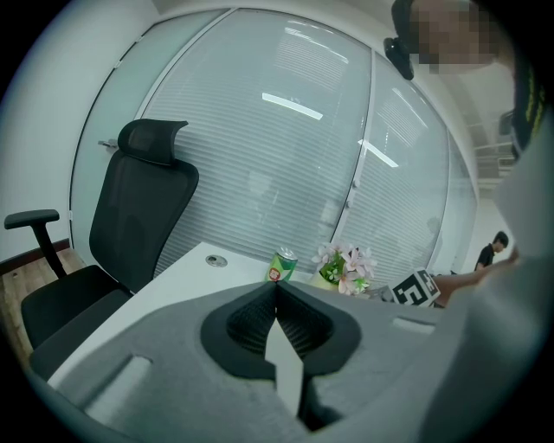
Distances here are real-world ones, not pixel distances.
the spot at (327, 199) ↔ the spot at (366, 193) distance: 215 millimetres
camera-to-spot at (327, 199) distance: 533 millimetres
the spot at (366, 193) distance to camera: 547 millimetres
